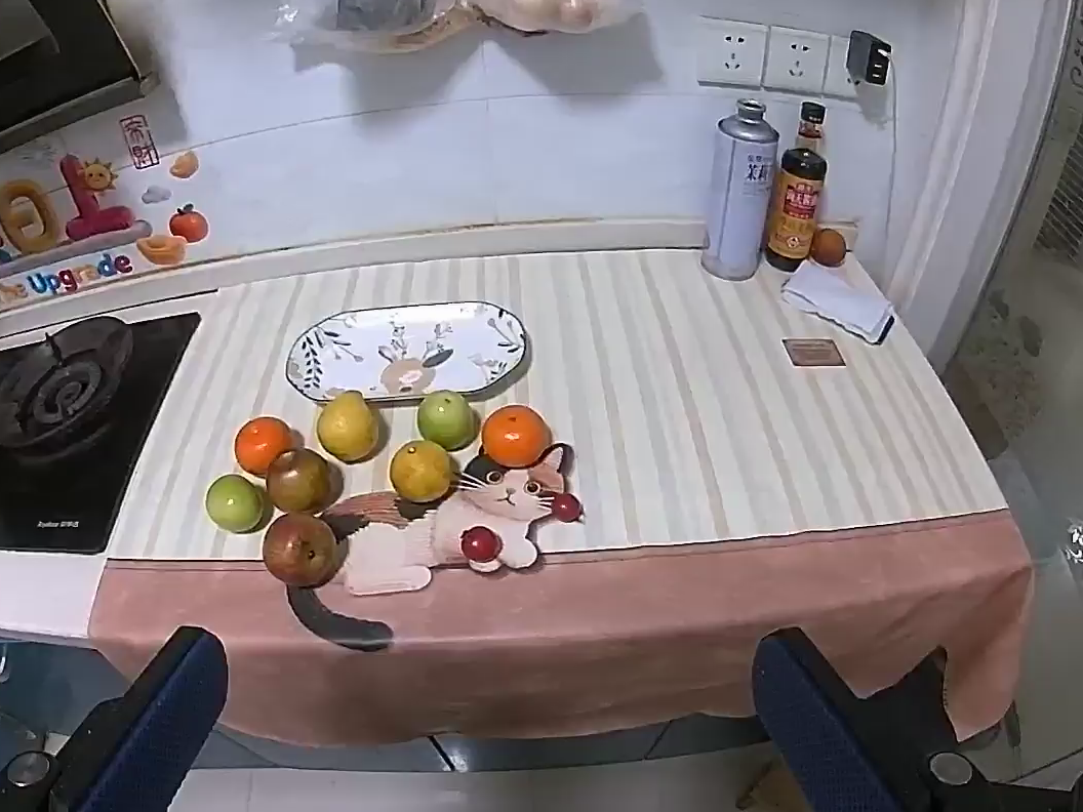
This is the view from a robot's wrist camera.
Camera distance of the folded cloth at (843, 301)?
73.3 centimeters
From end to end, how long is the oval patterned plate at (504, 343)?
28.5 centimeters
